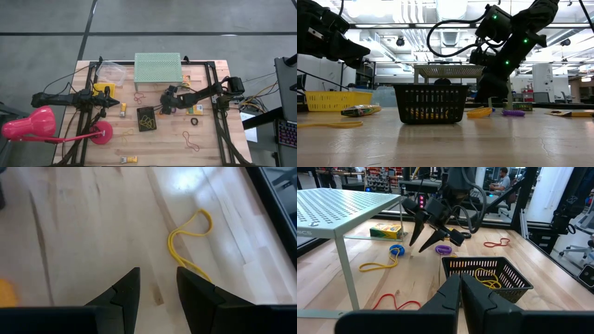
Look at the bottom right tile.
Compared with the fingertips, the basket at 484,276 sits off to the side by 8 centimeters right.
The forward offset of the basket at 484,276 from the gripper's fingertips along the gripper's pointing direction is 23 centimeters.
